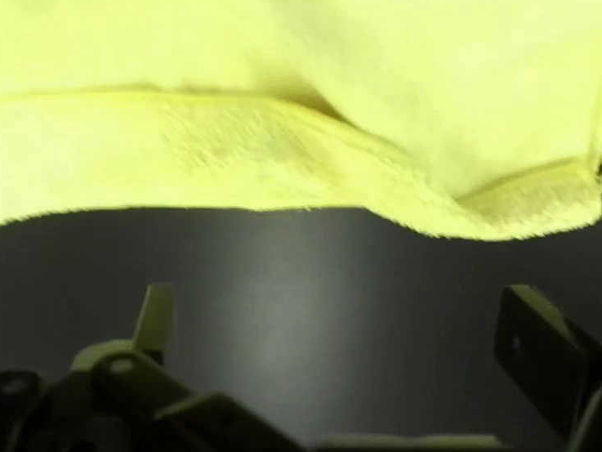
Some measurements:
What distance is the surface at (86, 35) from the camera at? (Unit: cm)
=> 26.1
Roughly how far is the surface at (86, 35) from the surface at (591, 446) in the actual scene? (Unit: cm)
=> 24.8
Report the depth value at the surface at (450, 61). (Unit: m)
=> 0.259
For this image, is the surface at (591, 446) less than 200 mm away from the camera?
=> yes
